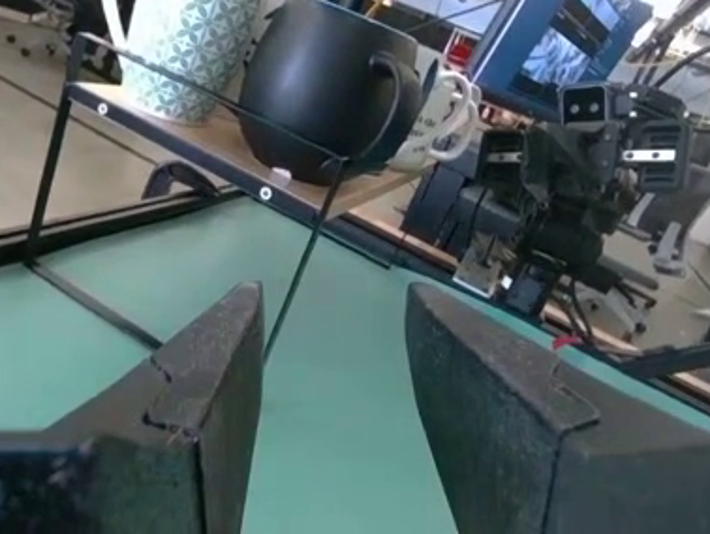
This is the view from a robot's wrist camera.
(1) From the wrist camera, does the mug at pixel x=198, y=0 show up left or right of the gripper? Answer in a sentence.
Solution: The side of the gripper that the mug at pixel x=198, y=0 is on is the left.
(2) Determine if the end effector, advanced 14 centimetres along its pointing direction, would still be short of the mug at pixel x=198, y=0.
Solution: yes
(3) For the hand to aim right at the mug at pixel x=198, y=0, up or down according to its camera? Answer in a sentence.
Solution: Going by the hand-eye camera, the hand must shift toward the mug at pixel x=198, y=0 up.
